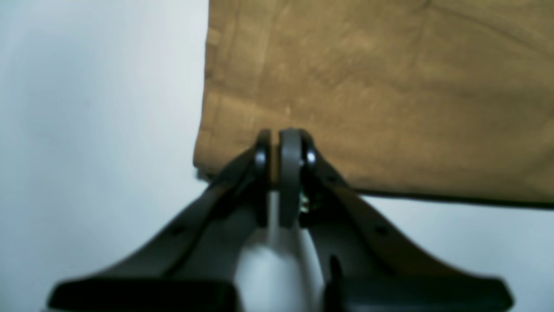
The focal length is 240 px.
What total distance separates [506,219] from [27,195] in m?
0.265

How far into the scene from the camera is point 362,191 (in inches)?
5.00

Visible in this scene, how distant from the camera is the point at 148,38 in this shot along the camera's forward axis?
137mm

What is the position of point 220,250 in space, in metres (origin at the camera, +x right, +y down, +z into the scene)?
(-0.019, 0.029, 0.075)

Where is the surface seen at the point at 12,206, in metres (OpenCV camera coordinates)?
(-0.156, 0.028, 0.133)

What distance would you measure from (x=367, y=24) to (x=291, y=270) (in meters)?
0.139

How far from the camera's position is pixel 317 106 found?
0.423 feet

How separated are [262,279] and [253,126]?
0.081 metres

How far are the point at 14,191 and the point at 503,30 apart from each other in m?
0.295

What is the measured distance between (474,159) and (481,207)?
0.025m

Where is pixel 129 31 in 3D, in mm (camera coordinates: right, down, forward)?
(-90, -75, 138)

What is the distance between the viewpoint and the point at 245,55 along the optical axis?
5.18 inches

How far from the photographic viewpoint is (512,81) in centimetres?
12.9

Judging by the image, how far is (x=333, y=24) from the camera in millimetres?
130

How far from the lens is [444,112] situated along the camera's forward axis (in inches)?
5.07

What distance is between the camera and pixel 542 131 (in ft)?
0.414

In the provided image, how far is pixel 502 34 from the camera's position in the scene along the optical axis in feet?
0.427

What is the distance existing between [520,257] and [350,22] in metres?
0.153
